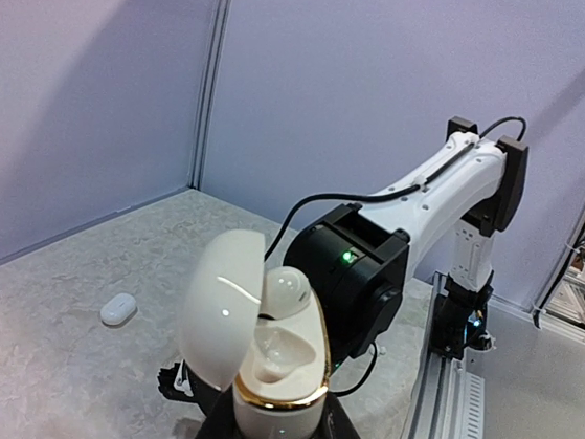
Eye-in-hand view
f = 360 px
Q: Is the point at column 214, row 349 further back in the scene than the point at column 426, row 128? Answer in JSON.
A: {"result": false}
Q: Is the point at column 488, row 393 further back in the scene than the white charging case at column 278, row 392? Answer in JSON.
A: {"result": true}
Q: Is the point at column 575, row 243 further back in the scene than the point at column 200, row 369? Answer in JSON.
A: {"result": true}
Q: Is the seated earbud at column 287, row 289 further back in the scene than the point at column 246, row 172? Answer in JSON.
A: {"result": false}
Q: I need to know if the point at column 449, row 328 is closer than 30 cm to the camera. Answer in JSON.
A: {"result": false}
